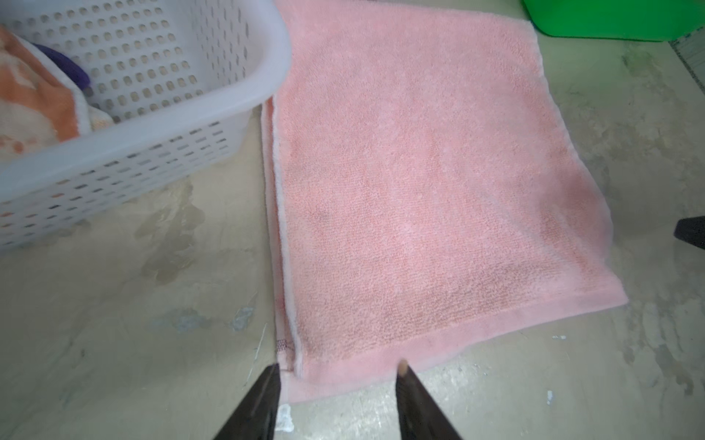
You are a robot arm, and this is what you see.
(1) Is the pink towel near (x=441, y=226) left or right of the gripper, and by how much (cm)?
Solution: right: 10.1cm
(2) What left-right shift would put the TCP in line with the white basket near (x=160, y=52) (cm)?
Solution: left: 16.2cm
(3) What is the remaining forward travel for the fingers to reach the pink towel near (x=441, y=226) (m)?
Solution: about 0.142m
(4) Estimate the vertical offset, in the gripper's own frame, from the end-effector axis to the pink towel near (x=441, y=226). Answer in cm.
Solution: down: 2.9cm
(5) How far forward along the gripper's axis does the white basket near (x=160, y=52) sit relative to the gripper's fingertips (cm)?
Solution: about 20.8cm
